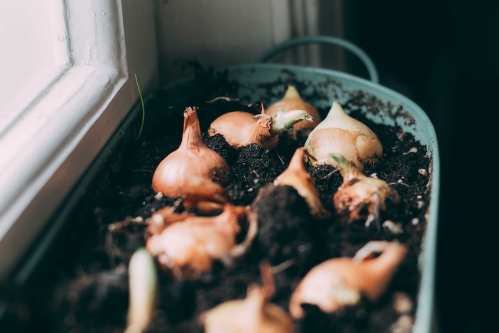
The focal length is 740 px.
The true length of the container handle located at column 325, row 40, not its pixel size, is 0.09 metres.
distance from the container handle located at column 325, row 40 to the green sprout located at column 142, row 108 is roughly 0.18 metres
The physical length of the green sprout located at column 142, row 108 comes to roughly 0.04 metres.
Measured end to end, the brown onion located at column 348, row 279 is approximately 0.06 metres.
